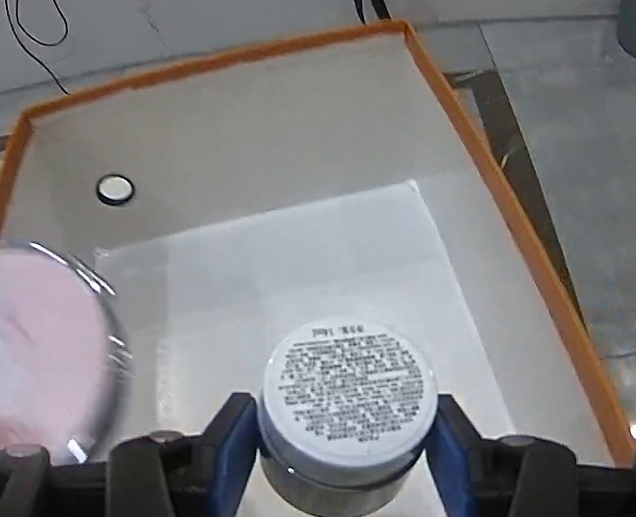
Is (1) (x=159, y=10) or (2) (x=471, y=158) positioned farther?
(1) (x=159, y=10)

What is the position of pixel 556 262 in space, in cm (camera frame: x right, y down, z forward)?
(32.7, 0.6, 86.0)

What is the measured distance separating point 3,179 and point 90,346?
0.493 feet

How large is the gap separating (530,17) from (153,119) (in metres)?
1.188

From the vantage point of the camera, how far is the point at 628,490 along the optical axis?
8.2 centimetres

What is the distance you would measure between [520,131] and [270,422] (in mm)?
1028

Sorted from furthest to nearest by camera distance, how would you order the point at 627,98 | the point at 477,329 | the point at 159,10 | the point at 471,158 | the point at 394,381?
the point at 159,10 → the point at 627,98 → the point at 477,329 → the point at 471,158 → the point at 394,381

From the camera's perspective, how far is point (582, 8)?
49.71 inches

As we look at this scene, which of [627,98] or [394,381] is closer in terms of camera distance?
[394,381]

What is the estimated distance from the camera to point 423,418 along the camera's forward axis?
0.384 feet

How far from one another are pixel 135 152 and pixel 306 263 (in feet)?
0.373

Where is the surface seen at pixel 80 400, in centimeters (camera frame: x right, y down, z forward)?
(-6.4, 3.8, 16.6)

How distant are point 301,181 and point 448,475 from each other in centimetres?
28.5

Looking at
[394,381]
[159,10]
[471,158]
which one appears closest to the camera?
[394,381]

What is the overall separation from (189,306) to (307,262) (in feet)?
0.232

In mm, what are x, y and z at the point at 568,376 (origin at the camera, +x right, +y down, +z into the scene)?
(80, 38, 197)

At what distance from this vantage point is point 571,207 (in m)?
0.924

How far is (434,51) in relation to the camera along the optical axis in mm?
1253

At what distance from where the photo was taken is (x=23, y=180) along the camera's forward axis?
0.301m

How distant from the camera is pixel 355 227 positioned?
14.99 inches

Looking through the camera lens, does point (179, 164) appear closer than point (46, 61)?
Yes

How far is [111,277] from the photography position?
387mm

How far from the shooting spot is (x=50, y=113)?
1.038 ft
